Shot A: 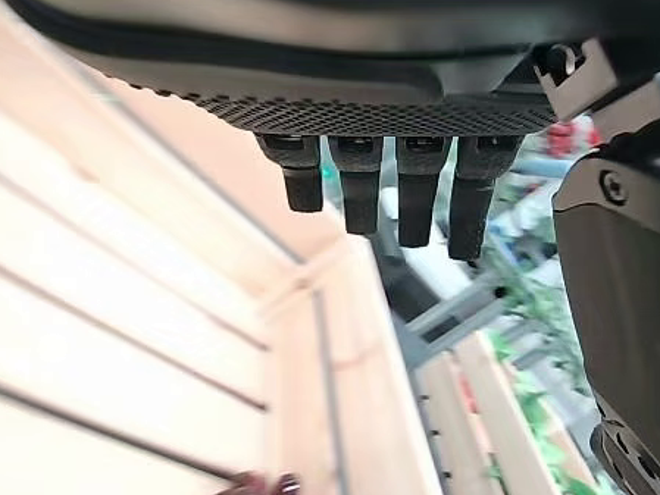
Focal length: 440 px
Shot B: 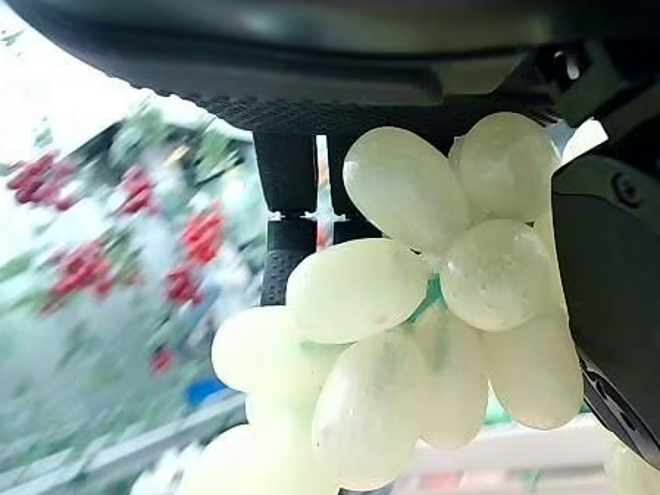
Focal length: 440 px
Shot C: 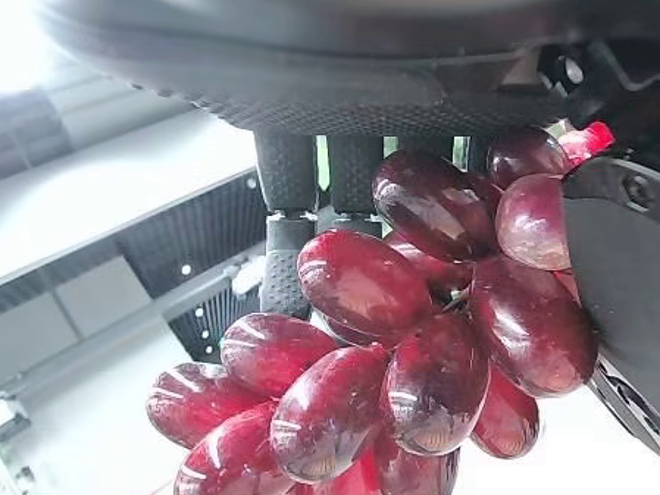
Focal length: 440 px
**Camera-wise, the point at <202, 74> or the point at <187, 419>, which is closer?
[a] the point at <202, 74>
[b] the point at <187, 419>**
[a]

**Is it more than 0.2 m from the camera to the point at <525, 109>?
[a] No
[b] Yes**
[a]

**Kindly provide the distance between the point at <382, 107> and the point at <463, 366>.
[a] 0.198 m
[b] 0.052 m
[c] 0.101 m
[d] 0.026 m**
[b]

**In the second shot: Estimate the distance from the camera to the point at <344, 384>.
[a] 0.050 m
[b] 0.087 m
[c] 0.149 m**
[b]

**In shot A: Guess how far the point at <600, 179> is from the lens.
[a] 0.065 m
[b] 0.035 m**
[a]

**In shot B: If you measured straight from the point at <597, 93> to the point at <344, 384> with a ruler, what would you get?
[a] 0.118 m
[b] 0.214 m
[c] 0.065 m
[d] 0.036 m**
[c]

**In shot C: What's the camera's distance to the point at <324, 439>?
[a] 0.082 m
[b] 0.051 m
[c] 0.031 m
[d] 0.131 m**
[a]

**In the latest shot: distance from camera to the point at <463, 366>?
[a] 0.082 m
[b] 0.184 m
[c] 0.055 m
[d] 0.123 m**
[a]

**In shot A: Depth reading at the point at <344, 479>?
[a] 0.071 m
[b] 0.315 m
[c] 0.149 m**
[b]

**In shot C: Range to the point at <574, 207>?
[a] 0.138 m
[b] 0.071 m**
[b]

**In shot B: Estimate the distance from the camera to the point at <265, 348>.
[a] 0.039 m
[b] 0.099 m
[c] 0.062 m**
[b]

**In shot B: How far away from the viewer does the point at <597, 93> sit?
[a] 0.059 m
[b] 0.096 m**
[a]

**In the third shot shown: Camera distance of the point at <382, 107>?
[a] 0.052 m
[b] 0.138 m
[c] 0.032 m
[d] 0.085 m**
[d]

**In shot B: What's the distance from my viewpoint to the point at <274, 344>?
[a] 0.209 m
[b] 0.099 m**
[b]

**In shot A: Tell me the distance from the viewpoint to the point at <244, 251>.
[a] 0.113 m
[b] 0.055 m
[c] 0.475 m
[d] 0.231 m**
[c]

